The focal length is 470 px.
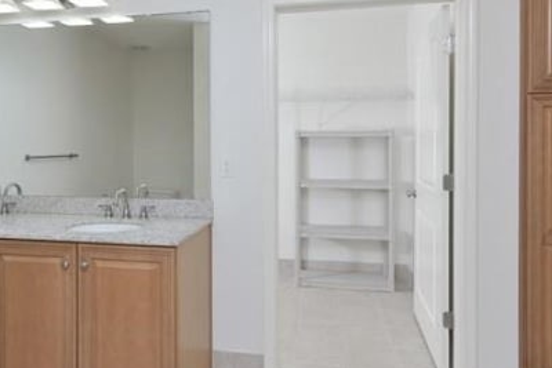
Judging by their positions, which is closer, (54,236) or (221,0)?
(54,236)

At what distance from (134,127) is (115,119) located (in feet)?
0.48

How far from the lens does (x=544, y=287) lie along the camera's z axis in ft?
7.42

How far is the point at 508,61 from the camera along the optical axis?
2.21 meters

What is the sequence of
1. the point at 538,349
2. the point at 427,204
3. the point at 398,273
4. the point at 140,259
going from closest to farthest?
1. the point at 140,259
2. the point at 538,349
3. the point at 427,204
4. the point at 398,273

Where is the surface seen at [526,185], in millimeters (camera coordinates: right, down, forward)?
(1138, -1, 2241)

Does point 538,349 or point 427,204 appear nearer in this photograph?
point 538,349

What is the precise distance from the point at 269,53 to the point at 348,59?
220 centimetres

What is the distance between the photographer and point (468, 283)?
2.31m

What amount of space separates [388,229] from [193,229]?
7.92 ft

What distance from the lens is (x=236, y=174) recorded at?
243 centimetres

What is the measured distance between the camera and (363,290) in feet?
13.4

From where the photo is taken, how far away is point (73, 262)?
6.47ft

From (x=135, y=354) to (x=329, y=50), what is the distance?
3.30 m

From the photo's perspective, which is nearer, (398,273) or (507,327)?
(507,327)

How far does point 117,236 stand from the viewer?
6.49 ft

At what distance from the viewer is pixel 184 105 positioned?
251cm

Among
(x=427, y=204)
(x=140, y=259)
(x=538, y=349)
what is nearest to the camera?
(x=140, y=259)

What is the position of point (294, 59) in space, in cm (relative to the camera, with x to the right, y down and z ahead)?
(17, -119, 442)

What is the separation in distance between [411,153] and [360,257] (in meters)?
1.07

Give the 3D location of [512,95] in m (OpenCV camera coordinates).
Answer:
(1.08, -0.41, 2.22)

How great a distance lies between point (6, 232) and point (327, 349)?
1930mm

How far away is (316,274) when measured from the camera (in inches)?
173
